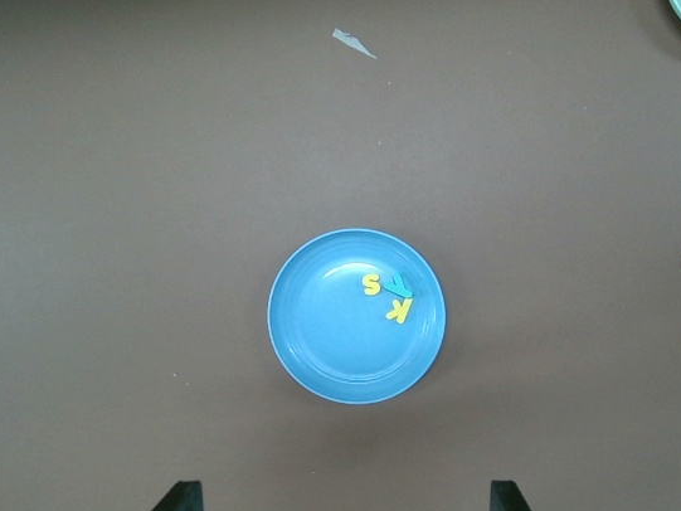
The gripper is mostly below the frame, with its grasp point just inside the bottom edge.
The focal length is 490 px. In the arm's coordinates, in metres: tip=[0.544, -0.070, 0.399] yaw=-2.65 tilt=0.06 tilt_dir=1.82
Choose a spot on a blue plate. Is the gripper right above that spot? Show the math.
Blue plate: at (331, 332)
Spot straight below the gripper: (375, 312)
Gap right in the image ≈ -0.050 m
Gap up in the image ≈ -0.022 m
Image right, in the arm's axes = (cos(yaw), sin(yaw)) = (cos(-2.65), sin(-2.65)) = (-0.882, -0.472)
Image up, in the arm's axes = (-sin(yaw), cos(yaw)) = (0.472, -0.882)
Move = gap right · image right + gap up · image up = -0.050 · (-0.882, -0.472) + (-0.022) · (0.472, -0.882) = (0.034, 0.043) m
Goal = tip + move = (0.544, -0.070) + (0.034, 0.043) = (0.578, -0.027) m
Length of the move = √(0.034² + 0.043²) = 0.055 m
Lined up (within 0.02 m)? 0.055 ≥ 0.02, so no
